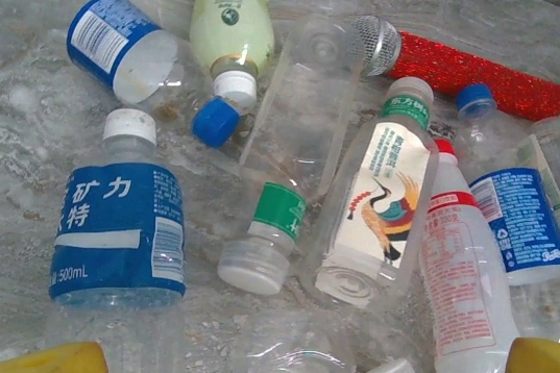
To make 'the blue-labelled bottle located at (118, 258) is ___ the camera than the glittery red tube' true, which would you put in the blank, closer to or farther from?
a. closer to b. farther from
a.

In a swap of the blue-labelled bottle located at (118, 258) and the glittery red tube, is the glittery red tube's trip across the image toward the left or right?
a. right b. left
b.

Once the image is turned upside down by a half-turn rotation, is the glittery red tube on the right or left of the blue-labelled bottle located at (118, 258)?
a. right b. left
b.

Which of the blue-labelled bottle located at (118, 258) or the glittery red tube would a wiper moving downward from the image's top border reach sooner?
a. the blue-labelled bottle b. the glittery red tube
b.

